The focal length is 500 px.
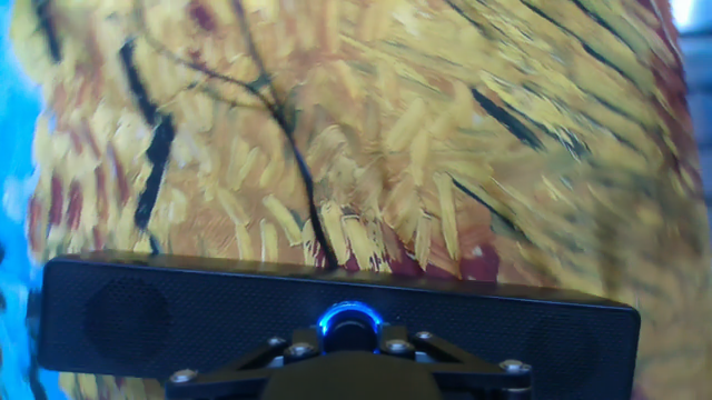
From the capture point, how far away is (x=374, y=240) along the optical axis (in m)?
0.320

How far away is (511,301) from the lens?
0.227 meters

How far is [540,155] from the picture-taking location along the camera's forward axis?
1.087ft

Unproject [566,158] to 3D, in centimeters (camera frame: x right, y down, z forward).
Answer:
(13.7, -2.5, 33.3)

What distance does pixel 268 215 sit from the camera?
314 mm

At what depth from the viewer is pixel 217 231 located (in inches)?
12.25

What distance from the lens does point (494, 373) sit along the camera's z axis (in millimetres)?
123

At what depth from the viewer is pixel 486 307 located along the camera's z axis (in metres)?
0.227

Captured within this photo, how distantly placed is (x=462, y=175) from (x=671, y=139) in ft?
0.480

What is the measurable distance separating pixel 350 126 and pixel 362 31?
6.1 cm

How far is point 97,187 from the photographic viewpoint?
30.6cm

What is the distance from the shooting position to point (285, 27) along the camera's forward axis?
0.318 m

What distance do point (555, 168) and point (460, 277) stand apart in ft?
0.315

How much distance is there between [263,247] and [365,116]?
0.105m

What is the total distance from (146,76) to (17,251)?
0.130 meters

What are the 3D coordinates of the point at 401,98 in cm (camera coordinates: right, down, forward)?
(2.7, -6.3, 32.4)

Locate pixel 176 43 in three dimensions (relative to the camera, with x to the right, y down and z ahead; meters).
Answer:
(-0.113, -0.094, 0.312)

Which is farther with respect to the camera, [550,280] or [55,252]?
[550,280]

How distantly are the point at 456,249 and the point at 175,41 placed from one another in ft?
0.721
